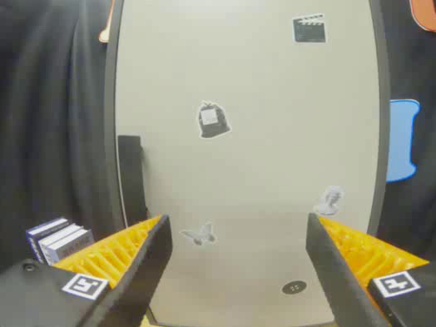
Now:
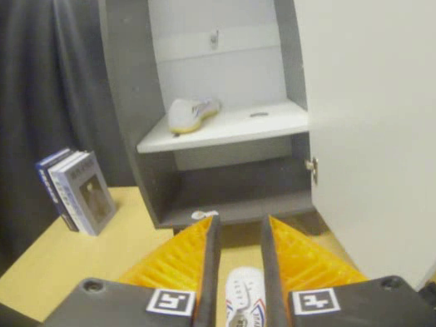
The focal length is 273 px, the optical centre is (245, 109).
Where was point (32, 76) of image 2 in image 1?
[37, 126]
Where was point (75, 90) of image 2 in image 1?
[85, 151]
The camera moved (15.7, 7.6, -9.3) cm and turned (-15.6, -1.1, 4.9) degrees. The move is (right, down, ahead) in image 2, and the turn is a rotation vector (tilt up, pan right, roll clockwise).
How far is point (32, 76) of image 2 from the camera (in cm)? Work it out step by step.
Match in image 1: (37, 126)
Lens distortion: too large to triangulate
Estimated depth ≈ 88.3 cm
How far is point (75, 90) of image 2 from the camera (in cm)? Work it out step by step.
Match in image 1: (85, 151)
Lens distortion: too large to triangulate
Estimated depth ≈ 95.6 cm
